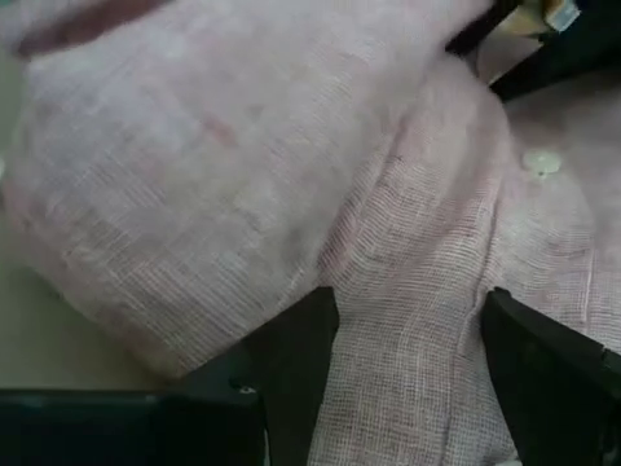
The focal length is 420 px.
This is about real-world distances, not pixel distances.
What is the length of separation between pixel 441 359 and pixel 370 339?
0.02 metres

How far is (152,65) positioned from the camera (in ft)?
0.34

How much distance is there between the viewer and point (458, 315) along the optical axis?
104 millimetres

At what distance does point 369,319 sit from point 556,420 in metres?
0.05

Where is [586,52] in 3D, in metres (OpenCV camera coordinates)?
(0.114, -0.075, 0.161)

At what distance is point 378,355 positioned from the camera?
0.329 feet

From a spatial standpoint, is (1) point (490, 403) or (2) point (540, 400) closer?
(2) point (540, 400)

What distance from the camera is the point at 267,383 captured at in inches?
2.45

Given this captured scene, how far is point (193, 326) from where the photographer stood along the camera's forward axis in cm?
9.9

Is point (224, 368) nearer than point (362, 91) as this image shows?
Yes

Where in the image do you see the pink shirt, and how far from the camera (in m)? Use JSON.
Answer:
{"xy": [365, 168], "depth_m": 0.118}

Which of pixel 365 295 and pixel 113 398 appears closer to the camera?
pixel 113 398

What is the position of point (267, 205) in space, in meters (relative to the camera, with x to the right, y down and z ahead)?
(-0.010, -0.007, 0.103)

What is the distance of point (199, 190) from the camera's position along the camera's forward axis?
10.0cm

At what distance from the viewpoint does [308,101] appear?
10.9 cm

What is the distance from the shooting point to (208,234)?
0.326 feet

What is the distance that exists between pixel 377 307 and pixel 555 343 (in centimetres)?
4.7

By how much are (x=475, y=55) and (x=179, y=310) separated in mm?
148
